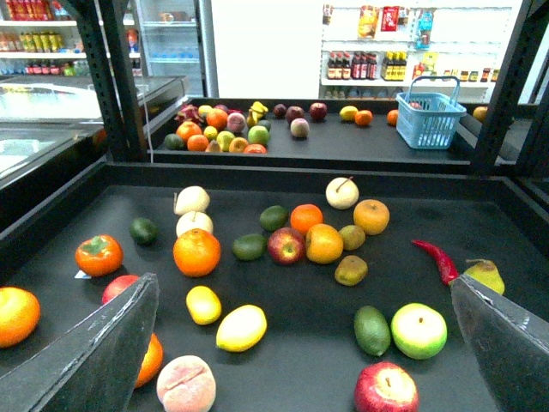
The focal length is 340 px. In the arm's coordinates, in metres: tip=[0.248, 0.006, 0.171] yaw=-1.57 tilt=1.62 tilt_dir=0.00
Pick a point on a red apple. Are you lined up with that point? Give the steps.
Red apple: pixel (386, 388)
Where the gripper would land if lowered vertically: below the image
Offset right in the image ≈ 0.131 m
Offset up in the image ≈ 0.214 m
Image right, in the arm's axes = (cos(yaw), sin(yaw)) = (cos(-1.57), sin(-1.57)) = (0.001, -1.000)
Image up, in the arm's axes = (-sin(yaw), cos(yaw)) = (1.000, 0.001)
Move = offset right × image right + offset up × image up = 0.131 × (0.001, -1.000) + 0.214 × (1.000, 0.001) = (0.214, -0.131) m
Target = tip + move = (0.248, 0.006) + (0.214, -0.131) = (0.462, -0.125) m
Length of the move = √(0.214² + (-0.131)²) = 0.251 m
Lined up (within 0.02 m)? 0.251 ≥ 0.02, so no
